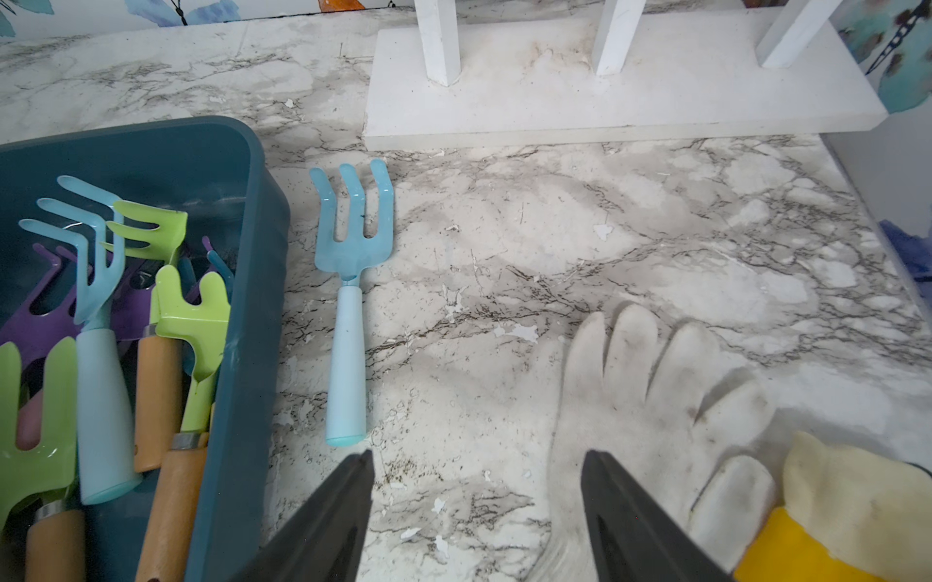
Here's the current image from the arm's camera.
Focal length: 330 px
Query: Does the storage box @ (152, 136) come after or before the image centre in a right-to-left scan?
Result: After
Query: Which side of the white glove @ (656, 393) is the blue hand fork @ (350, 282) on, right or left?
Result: Left
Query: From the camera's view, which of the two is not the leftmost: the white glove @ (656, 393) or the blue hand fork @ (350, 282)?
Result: The white glove
